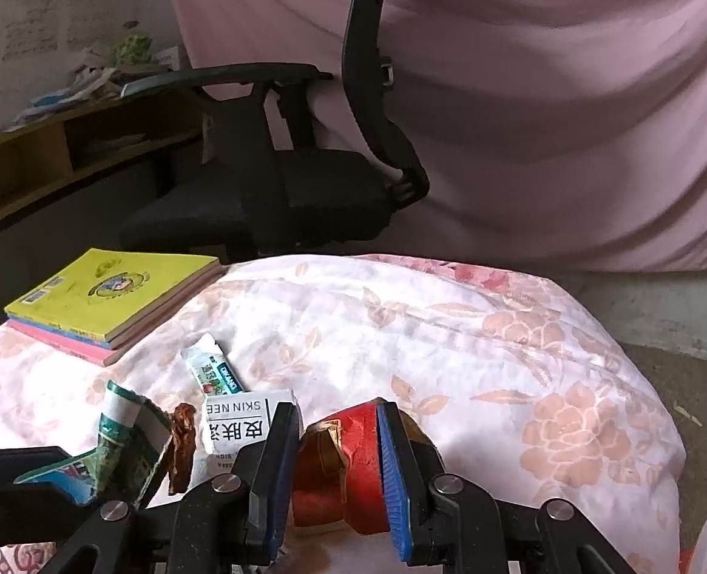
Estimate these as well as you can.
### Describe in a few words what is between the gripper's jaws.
A crumpled red object

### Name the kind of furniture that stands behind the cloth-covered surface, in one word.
Chair

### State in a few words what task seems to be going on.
Picking up trash

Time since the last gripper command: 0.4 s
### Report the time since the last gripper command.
0.4 s

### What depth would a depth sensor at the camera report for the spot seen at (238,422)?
about 120 mm

